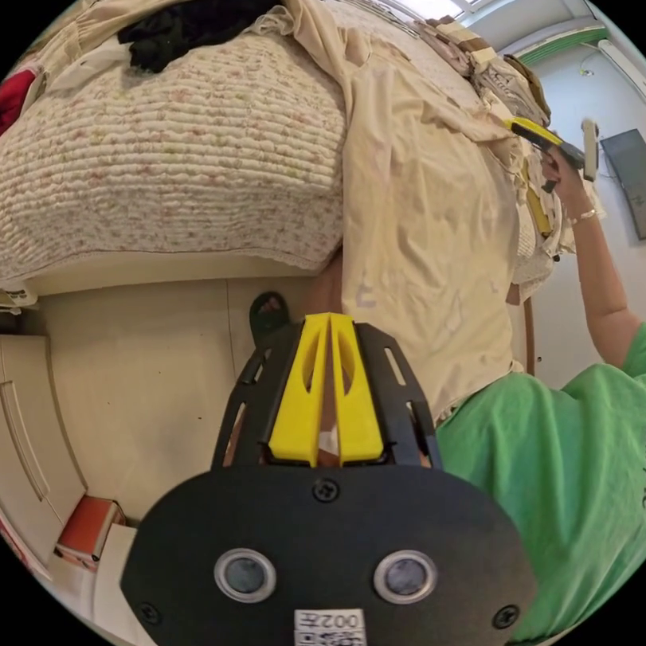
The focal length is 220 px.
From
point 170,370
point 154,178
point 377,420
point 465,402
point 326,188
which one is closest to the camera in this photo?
point 377,420

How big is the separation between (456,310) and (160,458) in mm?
832

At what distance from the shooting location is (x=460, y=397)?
0.884 feet

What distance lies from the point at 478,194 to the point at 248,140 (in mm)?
335

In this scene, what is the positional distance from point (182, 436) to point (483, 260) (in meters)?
0.855

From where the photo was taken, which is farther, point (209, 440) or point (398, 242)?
point (209, 440)

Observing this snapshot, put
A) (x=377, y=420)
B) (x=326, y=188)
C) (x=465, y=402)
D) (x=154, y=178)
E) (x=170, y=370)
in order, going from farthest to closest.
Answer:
(x=170, y=370) → (x=465, y=402) → (x=326, y=188) → (x=154, y=178) → (x=377, y=420)

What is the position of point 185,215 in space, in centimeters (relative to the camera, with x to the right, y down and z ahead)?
(-13.8, -10.4, 18.5)

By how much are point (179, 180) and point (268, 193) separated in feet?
0.283

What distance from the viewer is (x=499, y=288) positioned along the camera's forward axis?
34.2 cm

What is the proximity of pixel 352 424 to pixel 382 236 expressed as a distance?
210 mm

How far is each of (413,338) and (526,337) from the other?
8.824ft

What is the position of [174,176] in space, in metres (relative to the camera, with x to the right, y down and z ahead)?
(-0.131, -0.124, 0.145)

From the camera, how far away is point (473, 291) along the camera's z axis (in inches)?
11.85

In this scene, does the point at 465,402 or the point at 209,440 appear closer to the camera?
the point at 465,402

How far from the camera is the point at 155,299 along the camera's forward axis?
0.553 meters

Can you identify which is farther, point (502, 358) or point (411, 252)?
point (502, 358)

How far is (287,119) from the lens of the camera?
154 mm

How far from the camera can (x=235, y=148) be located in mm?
151

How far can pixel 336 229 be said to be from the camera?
266 mm

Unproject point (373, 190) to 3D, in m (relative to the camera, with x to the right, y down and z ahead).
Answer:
(0.051, -0.137, 0.205)

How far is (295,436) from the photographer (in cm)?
6.5

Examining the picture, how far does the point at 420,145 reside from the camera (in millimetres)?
210
